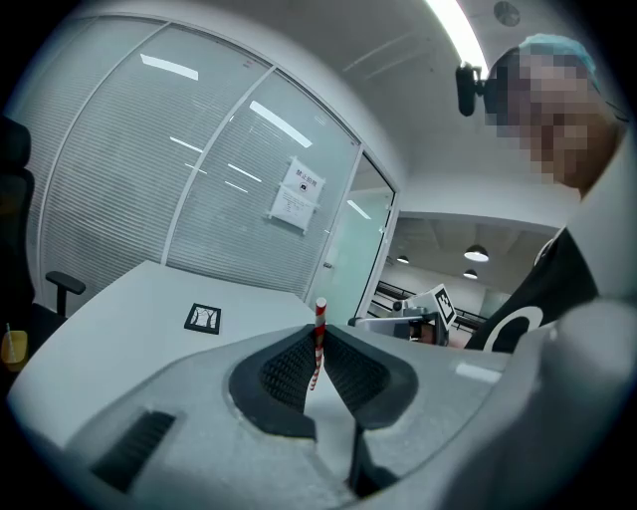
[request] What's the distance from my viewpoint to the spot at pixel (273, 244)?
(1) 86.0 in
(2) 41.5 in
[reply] 2
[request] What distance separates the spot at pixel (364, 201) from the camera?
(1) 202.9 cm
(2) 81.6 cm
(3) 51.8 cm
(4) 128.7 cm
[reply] 1
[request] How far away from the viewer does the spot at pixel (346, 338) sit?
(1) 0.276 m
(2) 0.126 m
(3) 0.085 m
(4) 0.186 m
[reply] 3
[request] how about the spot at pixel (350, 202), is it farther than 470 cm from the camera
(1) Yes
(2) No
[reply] 2
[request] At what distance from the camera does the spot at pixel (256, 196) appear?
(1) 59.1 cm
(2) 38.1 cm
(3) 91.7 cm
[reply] 3
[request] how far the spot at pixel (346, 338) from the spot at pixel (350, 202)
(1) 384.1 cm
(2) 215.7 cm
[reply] 2
